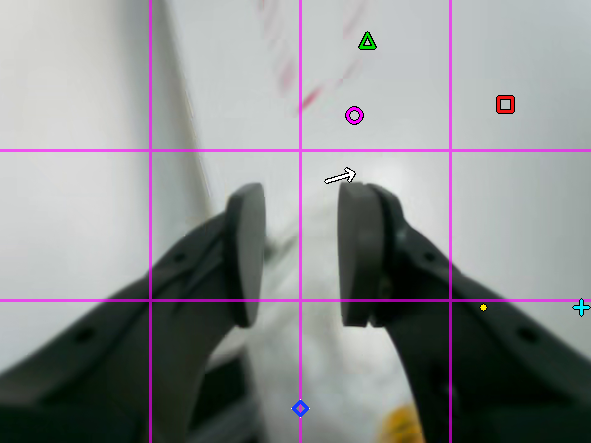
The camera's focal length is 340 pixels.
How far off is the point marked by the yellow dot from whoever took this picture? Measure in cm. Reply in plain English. Around 6.3 centimeters.
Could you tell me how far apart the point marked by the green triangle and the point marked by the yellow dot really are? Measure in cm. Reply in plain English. Around 27.6 centimeters.
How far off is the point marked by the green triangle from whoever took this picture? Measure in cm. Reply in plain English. It's about 28.0 centimeters away.
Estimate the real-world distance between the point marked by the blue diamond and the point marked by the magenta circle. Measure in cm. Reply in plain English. I'd say 29.4 centimeters.
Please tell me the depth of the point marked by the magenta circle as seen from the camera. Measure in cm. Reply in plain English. I'd estimate 29.4 centimeters.
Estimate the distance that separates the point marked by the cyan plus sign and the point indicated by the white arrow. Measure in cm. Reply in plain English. The distance is about 18.8 centimeters.
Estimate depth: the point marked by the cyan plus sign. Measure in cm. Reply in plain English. Approximately 19.5 centimeters.
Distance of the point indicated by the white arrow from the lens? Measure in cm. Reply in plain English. It's about 29.9 centimeters away.
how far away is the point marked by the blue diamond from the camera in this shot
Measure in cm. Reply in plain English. It's 34.2 centimeters away.
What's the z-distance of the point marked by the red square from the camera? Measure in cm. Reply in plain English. Its depth is about 21.7 centimeters.
